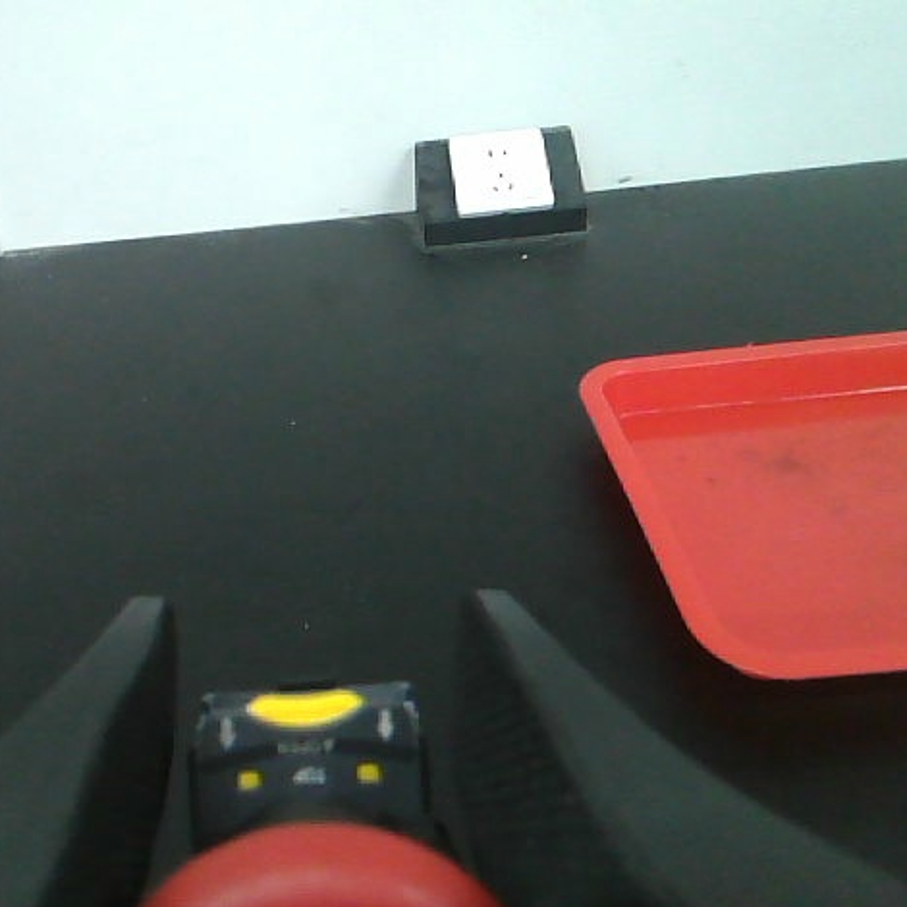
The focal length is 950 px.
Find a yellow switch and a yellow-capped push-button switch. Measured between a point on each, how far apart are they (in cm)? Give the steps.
Yellow switch: at (369, 772), depth ≈ 9.8 cm
Yellow-capped push-button switch: at (284, 709), depth ≈ 10.5 cm
Difference across the image ≈ 1.0 cm
Depth difference = 10.5 - 9.8 = 0.7 cm
Distance = √(difference across the image² + depth difference²) = √(1.0² + 0.7²) = 1.2 cm
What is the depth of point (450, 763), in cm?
42.5
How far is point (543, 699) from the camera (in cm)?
9.1
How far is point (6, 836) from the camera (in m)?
0.068
